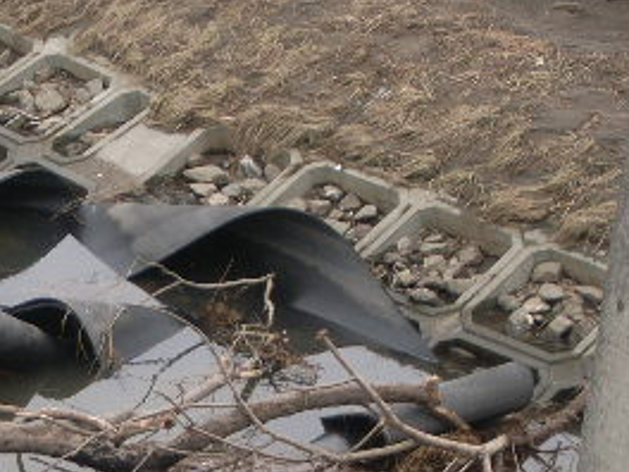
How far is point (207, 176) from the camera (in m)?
13.953
